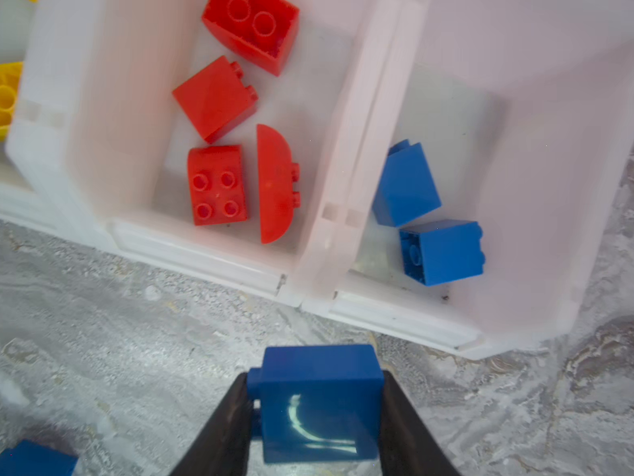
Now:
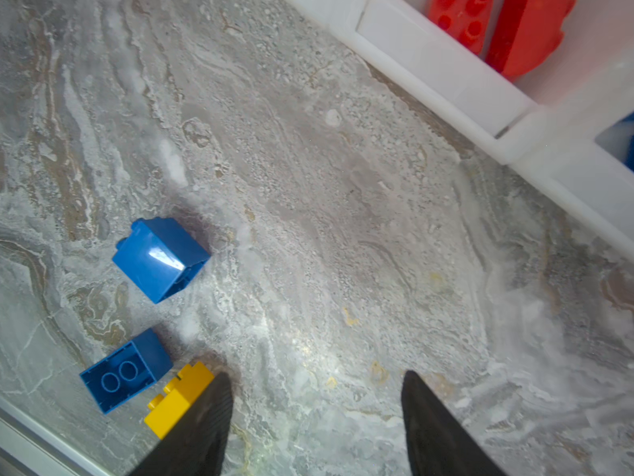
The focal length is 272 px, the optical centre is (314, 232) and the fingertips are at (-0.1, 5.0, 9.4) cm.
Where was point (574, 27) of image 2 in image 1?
[304, 186]
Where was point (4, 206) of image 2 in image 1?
out of view
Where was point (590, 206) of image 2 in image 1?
[366, 322]
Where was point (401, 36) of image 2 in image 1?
[158, 248]
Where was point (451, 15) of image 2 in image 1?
[209, 202]
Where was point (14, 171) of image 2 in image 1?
out of view
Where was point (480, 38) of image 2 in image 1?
[239, 213]
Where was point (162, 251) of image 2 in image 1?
out of view
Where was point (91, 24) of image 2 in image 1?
out of view
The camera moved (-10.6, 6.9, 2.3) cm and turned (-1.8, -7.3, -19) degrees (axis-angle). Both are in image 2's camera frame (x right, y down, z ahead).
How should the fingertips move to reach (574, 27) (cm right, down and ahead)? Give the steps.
In image 1: (304, 186)
Lens distortion: small
With the camera's turn undone = (304, 186) rotated by (1.8, 7.3, 19) degrees = (355, 182)
Parallax in x = 355 - 574 = -219 px
Pixels from centre = 355 - 314 = 41 px
Depth = (focal length · move right - pixels from centre · move ahead) / parallax = (272 · (-10.6) - 41 · 2.3) / (-219) = (-2883.2 - 94.3) / (-219) = -2977.5 / (-219) = 13.6 cm
Right of the camera ≈ 13.0 cm
Down from the camera ≈ -9.7 cm
Offset = (right, down, depth) - fingertips = (13.0, -9.7, 13.6) - (-0.1, 5.0, 9.4) = (13.1, -14.7, 4.2) cm
Between the fingers? no
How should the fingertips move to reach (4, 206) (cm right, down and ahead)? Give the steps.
In image 1: out of view, so can't triangulate
Depth ≈ 20.4 cm
Right of the camera ≈ -23.4 cm
Down from the camera ≈ -1.8 cm
Offset = (right, down, depth) - fingertips = (-23.4, -1.8, 20.4) - (-0.1, 5.0, 9.4) = (-23.3, -6.8, 11.0) cm
Between the fingers? no
